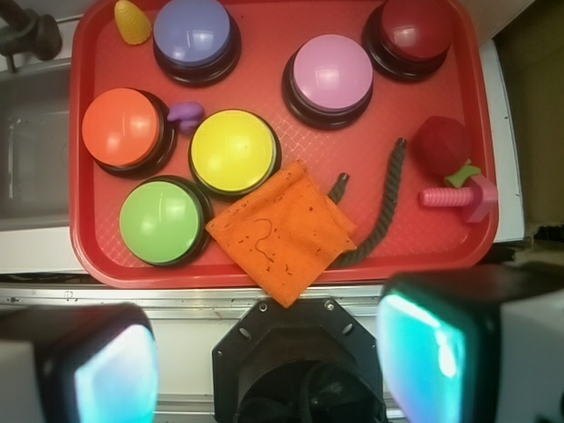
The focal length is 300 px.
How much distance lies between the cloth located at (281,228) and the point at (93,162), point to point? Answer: 19.5 centimetres.
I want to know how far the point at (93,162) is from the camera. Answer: 27.9 centimetres.
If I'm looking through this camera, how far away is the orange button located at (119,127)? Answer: 24.6 centimetres.
